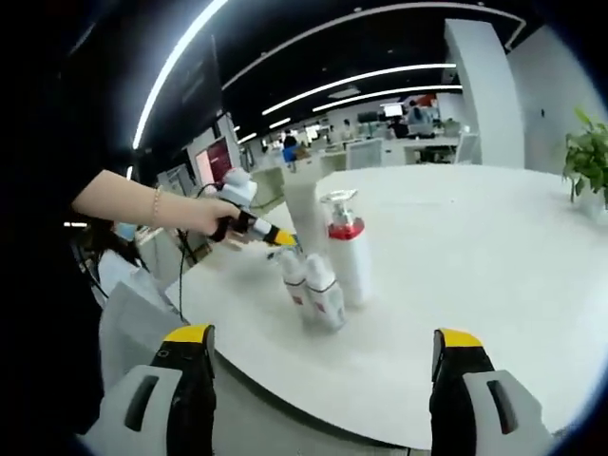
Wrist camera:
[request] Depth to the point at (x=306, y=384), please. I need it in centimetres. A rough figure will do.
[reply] 19 centimetres from the camera.
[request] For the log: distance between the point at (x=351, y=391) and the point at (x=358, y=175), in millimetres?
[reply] Around 1030 millimetres, point to point.
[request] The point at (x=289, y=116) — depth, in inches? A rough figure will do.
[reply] It's about 196 inches away.
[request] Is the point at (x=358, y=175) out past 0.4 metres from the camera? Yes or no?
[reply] yes
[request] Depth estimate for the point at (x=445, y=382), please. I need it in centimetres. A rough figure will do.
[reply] 5 centimetres.
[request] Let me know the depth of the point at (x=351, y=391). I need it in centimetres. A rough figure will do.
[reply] Around 17 centimetres.
